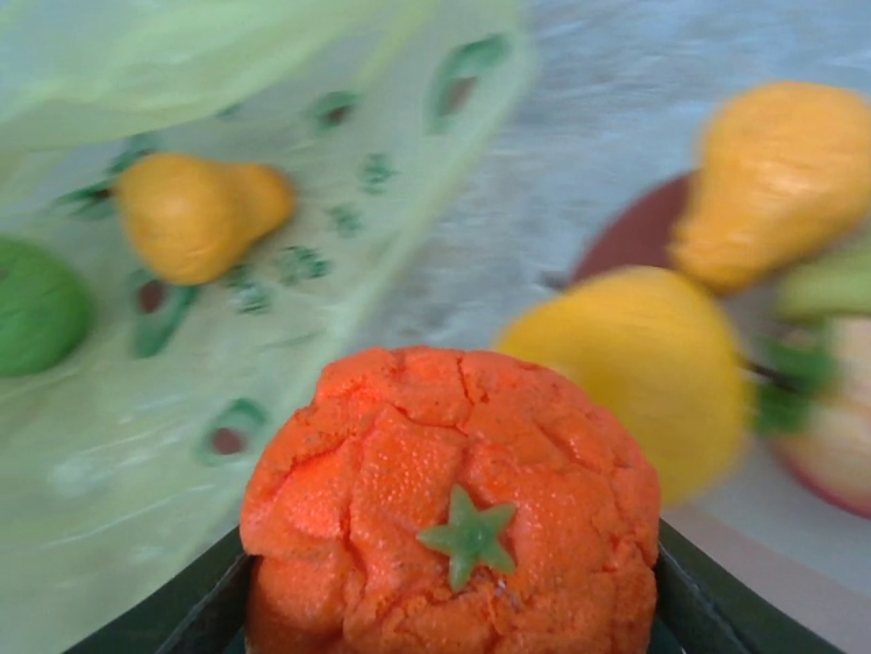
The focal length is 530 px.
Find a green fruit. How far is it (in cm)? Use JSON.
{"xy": [46, 307], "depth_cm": 24.8}
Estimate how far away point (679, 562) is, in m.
0.067
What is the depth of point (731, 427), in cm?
14.0
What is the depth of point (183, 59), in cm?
19.2
